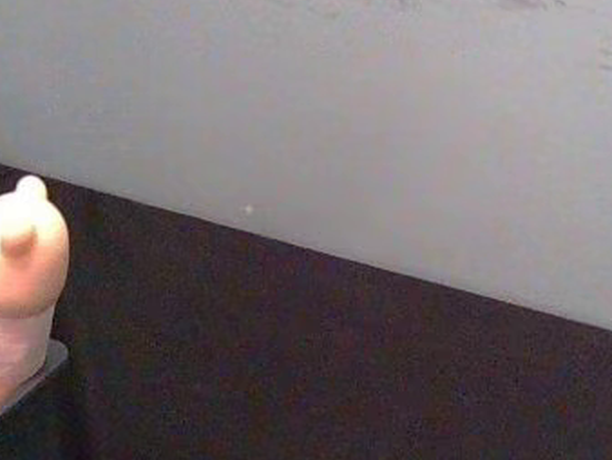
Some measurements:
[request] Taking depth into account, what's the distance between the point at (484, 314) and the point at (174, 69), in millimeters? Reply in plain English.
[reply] Straight-line distance, the point at (484, 314) to the point at (174, 69): 233 millimeters.
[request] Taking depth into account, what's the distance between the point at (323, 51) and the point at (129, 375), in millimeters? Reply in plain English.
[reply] Straight-line distance, the point at (323, 51) to the point at (129, 375): 200 millimeters.
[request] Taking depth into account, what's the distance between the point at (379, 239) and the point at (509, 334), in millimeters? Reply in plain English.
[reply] Straight-line distance, the point at (379, 239) to the point at (509, 334): 101 millimeters.
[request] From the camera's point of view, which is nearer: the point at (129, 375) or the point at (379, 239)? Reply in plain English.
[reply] Of the point at (129, 375) and the point at (379, 239), the camera is closer to the point at (129, 375).
